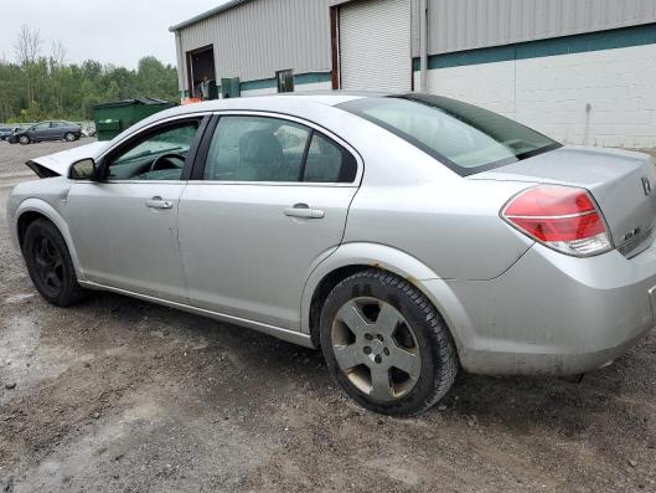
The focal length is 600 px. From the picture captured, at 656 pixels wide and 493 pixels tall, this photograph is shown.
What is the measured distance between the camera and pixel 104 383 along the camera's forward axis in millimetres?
3489

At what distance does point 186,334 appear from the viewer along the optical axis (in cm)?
412

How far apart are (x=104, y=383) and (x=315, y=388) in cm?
123

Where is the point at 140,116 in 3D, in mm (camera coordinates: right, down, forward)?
(-4779, -3328, 15587)

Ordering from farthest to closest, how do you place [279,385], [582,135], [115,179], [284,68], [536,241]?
[284,68] → [582,135] → [115,179] → [279,385] → [536,241]

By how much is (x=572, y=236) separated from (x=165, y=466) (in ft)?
6.42

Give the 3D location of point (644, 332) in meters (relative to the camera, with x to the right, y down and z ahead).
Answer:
(1.34, 0.36, 2.51)

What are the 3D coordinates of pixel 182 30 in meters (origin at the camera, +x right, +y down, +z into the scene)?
(-6.27, -9.34, 26.35)

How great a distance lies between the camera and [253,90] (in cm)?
2179

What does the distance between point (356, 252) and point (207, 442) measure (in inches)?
43.9

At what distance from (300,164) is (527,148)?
1173 mm

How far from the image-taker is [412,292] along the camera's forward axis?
263 cm

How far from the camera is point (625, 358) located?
3303 mm

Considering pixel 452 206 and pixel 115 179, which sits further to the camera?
pixel 115 179

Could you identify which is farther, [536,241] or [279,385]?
[279,385]

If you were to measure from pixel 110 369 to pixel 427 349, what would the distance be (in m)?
2.05

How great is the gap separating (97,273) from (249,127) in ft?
5.55

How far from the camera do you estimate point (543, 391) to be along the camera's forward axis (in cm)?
303

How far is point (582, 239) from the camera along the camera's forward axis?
7.64ft

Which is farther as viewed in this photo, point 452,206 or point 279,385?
point 279,385

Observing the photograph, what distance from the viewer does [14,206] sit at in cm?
484

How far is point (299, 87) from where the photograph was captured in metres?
19.4

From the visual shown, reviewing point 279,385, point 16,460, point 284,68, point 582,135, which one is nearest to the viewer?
point 16,460
